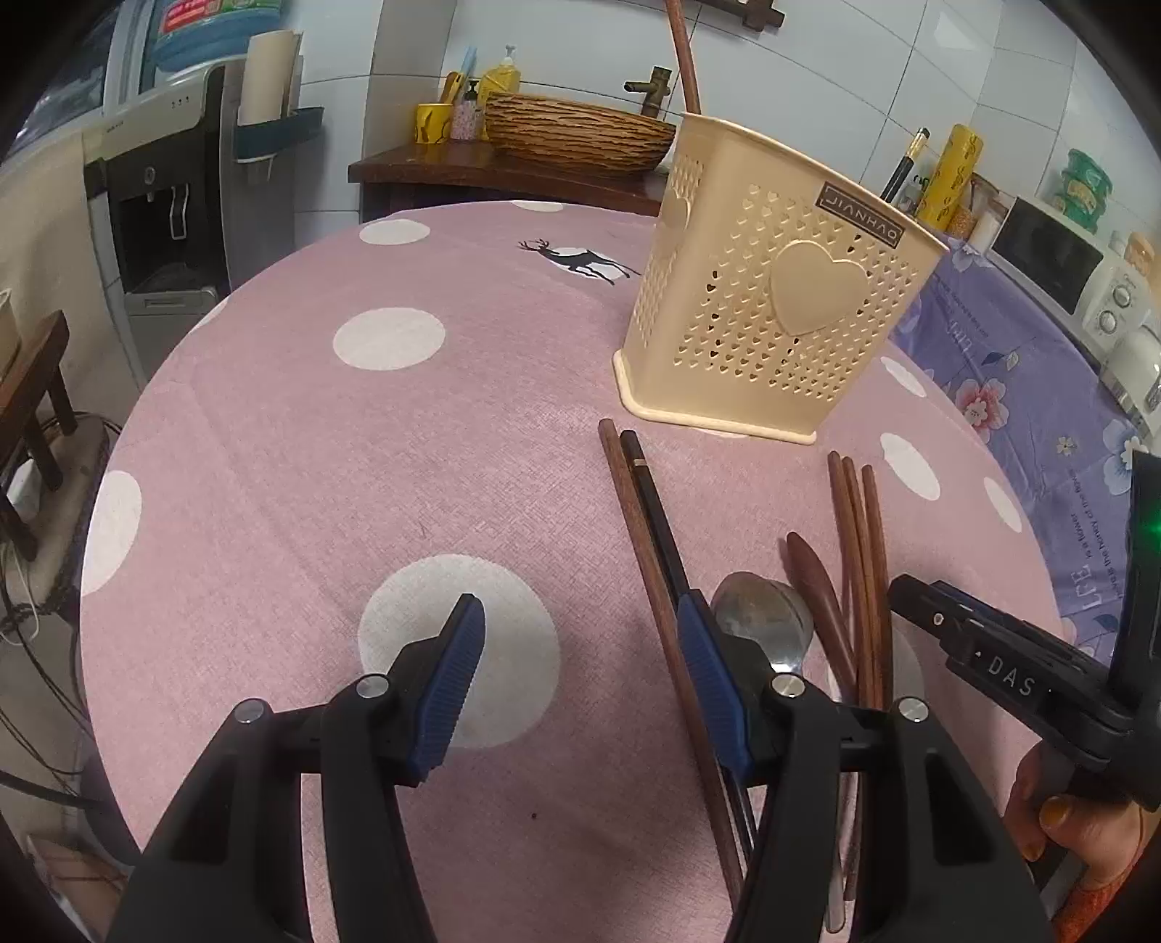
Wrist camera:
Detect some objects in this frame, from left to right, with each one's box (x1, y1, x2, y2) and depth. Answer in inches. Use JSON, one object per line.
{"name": "yellow cup", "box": [414, 103, 454, 144], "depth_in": 27.8}
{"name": "brown woven basin", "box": [485, 93, 676, 174], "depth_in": 22.8}
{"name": "beige plastic basket", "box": [614, 115, 946, 444], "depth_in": 6.6}
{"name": "metal spoon", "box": [711, 572, 814, 673], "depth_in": 6.6}
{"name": "brown wooden chopstick", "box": [862, 465, 894, 709], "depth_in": 7.7}

